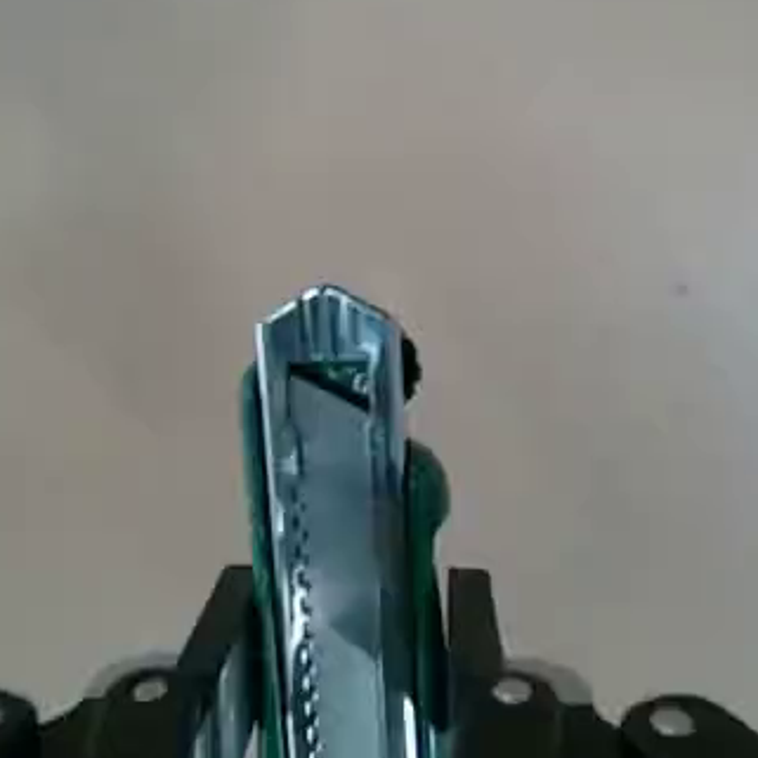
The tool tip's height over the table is 19 centimetres.
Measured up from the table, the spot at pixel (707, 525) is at 0 centimetres.
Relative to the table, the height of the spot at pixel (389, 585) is 21 centimetres.
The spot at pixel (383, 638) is 21 centimetres above the table.
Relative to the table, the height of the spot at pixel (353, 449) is 20 centimetres.
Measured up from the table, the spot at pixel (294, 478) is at 20 centimetres.
